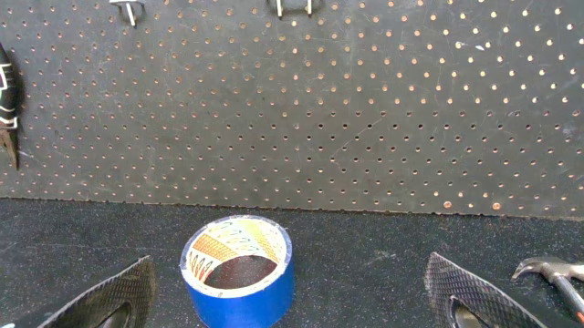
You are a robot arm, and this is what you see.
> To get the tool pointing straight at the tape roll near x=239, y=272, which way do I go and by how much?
Move 2.1 inches left and 6.1 inches down to align with the tape roll near x=239, y=272.
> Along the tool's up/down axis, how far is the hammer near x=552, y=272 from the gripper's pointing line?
It's 5.0 inches down.
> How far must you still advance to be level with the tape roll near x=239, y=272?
Looks like 5.2 inches.
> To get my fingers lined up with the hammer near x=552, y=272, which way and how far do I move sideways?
Just about 8.7 inches right.
